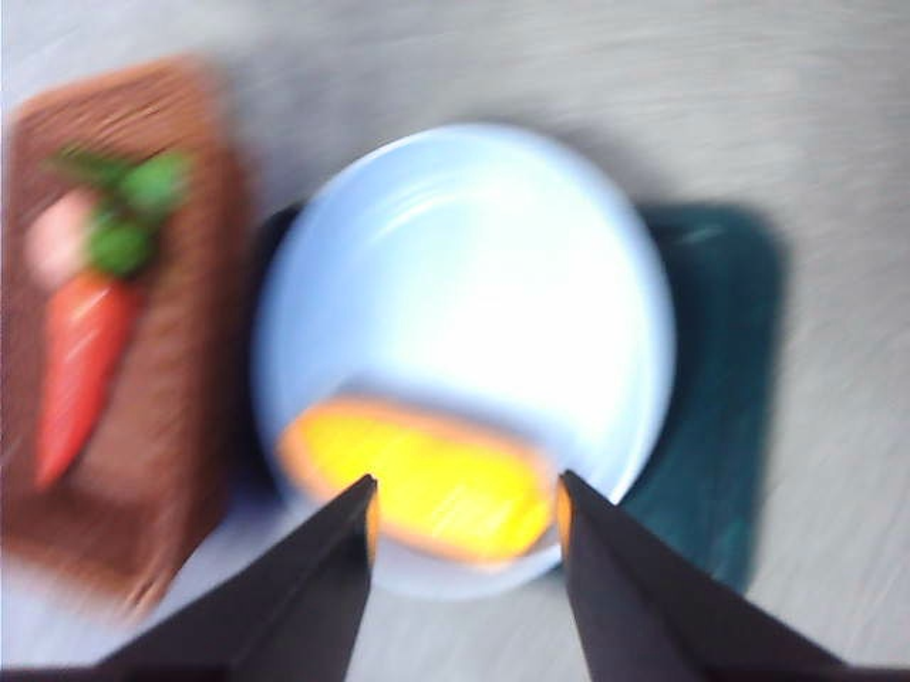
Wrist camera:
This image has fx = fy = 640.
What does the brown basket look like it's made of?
Woven wicker or wicker-look plastic

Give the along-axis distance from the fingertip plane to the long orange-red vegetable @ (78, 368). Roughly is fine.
Estimated 10 in.

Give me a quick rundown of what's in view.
A round white dish sits on a dark green base, with a yellow item with an orange rim at its near edge between the gripper jaws. To the left is a brown basket with a toy-looking carrot, something green and a pinkish item. It's all on a grey surface and the shot is blurry.

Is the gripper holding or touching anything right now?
Looks like it's at the yellow item with the orange edge, contact unclear

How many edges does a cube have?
12

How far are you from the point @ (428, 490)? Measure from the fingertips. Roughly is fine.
5 in away.

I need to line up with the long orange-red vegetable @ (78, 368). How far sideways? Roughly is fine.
Best guess: 9 in left.

